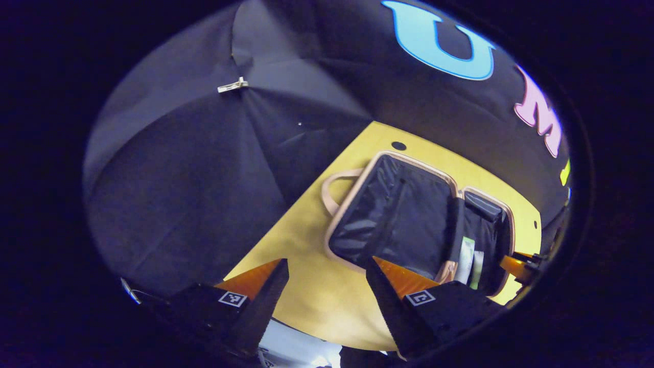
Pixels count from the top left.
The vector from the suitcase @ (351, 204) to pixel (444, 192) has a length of 23.1 cm.
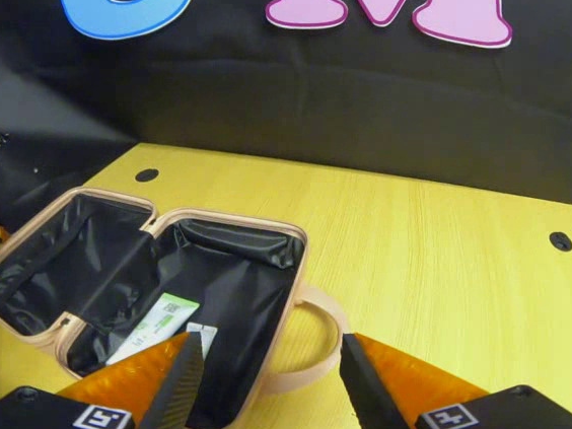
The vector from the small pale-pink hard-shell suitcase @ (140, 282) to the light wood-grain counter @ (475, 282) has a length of 48.7 cm.
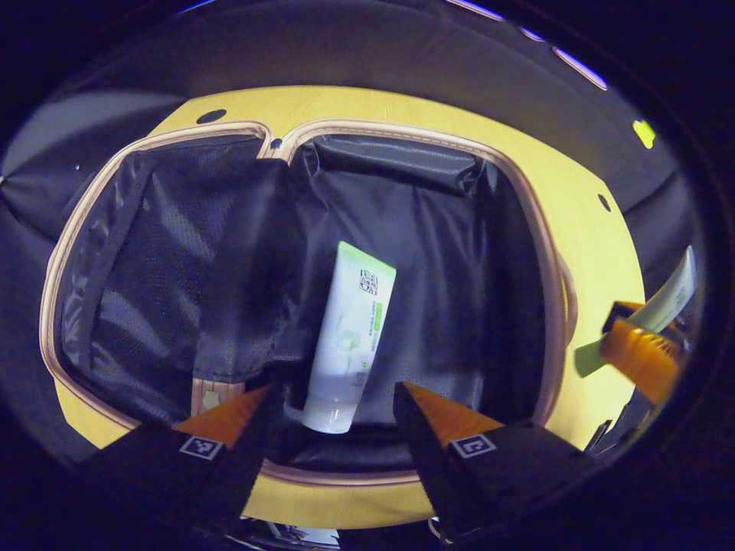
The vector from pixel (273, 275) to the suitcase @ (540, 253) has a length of 21.8 cm.
